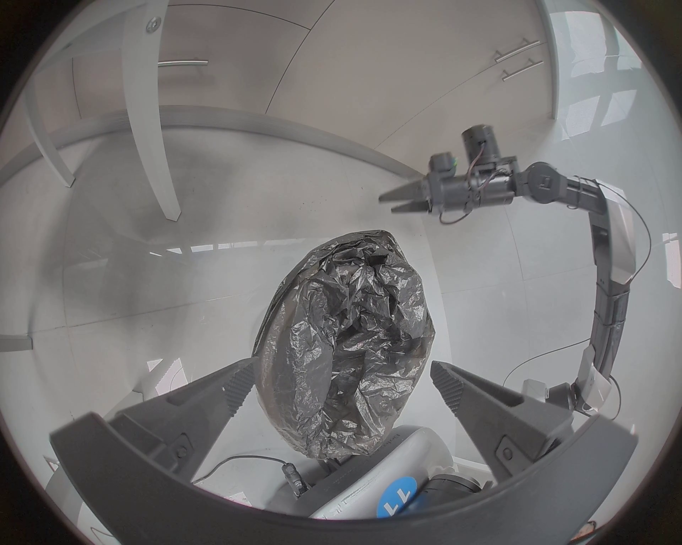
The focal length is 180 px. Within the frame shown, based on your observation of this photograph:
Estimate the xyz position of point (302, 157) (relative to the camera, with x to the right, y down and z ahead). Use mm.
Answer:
(-124, -368, 523)

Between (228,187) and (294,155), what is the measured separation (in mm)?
240

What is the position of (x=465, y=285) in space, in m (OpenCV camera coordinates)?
(0.583, 0.058, 0.769)

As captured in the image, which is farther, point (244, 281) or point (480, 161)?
point (244, 281)

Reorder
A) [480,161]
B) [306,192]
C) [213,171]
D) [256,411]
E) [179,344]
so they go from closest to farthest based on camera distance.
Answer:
[480,161] → [179,344] → [256,411] → [213,171] → [306,192]

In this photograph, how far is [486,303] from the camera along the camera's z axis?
69.0 centimetres

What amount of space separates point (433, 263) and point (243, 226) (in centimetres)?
85.9

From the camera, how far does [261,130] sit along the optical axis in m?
0.44

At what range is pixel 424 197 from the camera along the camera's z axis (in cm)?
23.8

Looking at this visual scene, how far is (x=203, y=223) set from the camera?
330 mm

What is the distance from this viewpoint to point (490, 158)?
0.654 ft

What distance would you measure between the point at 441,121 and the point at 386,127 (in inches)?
7.70

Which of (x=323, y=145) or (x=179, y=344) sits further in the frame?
(x=323, y=145)

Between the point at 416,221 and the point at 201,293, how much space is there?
0.91 metres

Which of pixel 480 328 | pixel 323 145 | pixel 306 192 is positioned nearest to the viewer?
pixel 306 192

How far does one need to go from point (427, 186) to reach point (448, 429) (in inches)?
44.68

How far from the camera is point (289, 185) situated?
0.48m

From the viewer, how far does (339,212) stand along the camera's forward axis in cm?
56.5

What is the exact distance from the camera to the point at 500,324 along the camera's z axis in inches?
25.02

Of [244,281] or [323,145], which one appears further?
[323,145]

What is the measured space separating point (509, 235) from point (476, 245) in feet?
0.51

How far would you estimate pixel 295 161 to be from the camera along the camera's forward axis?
503 mm

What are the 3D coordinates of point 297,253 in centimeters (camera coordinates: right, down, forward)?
(-10.9, -4.9, 45.5)
